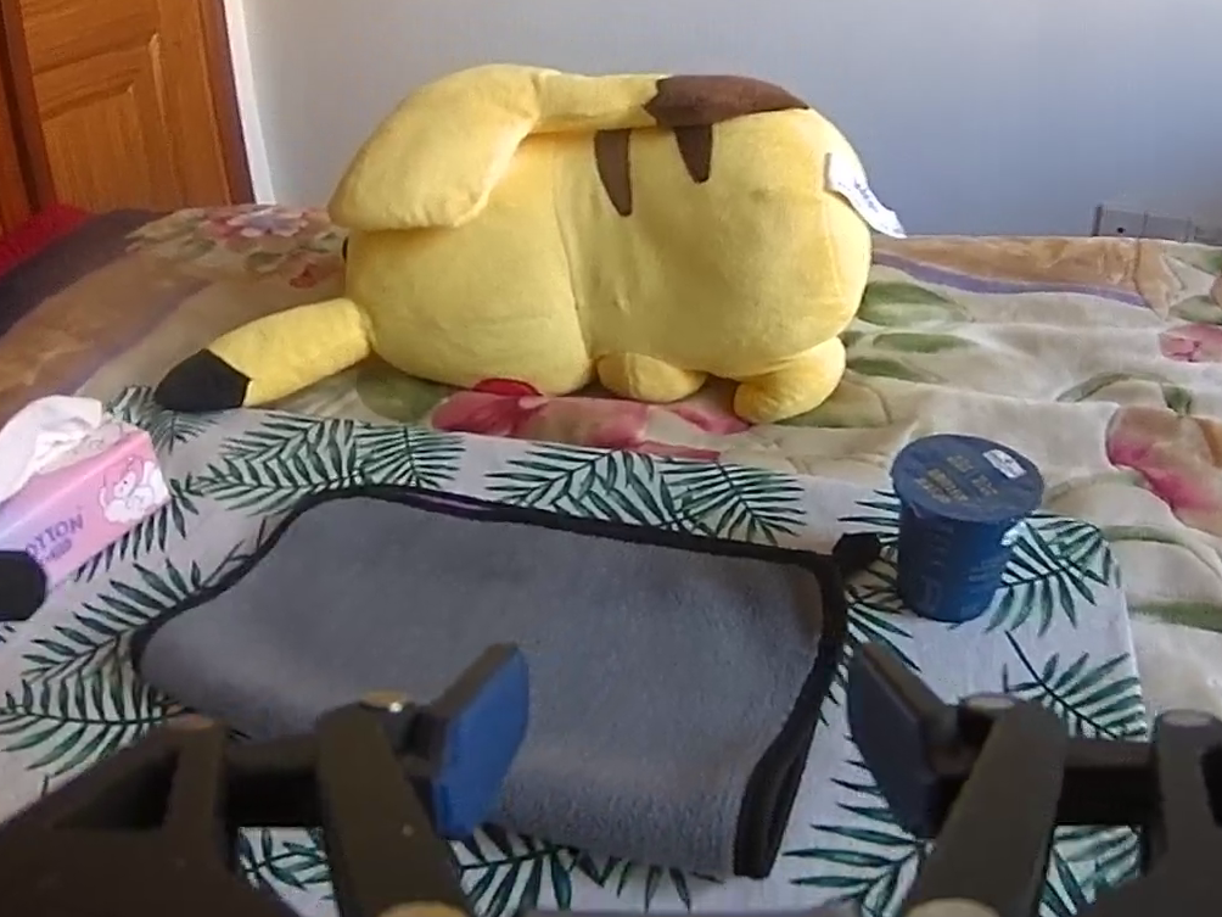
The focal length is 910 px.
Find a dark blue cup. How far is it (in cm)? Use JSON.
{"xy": [968, 495], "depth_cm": 37.4}
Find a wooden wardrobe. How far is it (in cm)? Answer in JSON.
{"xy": [7, 17], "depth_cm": 67.0}
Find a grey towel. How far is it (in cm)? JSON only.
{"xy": [684, 660], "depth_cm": 37.0}
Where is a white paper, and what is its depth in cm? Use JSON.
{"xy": [55, 424], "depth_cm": 41.9}
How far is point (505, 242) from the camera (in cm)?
57.8
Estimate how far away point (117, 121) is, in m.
1.378
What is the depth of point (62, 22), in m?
1.181
